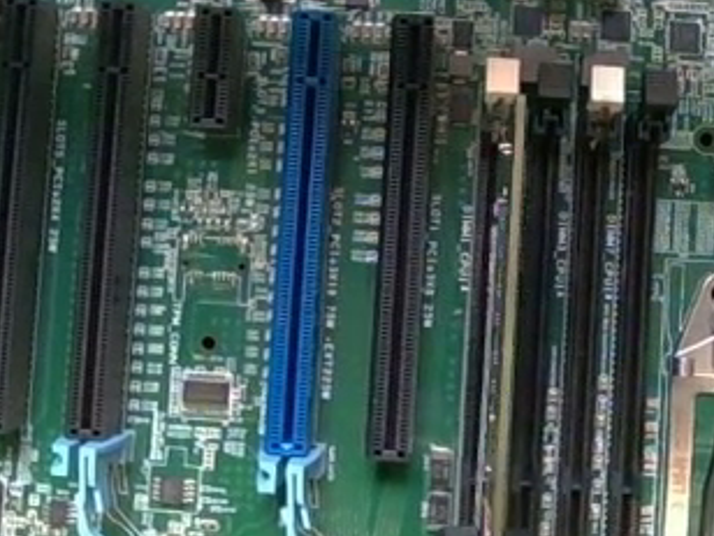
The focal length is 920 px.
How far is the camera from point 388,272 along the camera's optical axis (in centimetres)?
19.0

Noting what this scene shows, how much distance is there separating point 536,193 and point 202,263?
72 mm

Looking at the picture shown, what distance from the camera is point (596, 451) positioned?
189 millimetres

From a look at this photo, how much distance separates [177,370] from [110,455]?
2.1 cm

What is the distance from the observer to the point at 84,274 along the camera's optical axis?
195 millimetres

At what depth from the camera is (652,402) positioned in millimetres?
188

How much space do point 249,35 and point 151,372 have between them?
0.075 meters

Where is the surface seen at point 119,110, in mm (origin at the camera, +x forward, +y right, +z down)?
(192, -49, -33)

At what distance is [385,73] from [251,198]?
0.039m

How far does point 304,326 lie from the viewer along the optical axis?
18.9 centimetres

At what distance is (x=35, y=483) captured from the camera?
0.657 ft

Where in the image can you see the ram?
(506, 337)

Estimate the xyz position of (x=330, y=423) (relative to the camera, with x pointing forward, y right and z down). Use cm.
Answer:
(19.5, -0.5, 3.2)

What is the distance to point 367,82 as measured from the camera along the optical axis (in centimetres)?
19.4

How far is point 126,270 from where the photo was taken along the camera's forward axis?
0.646 ft
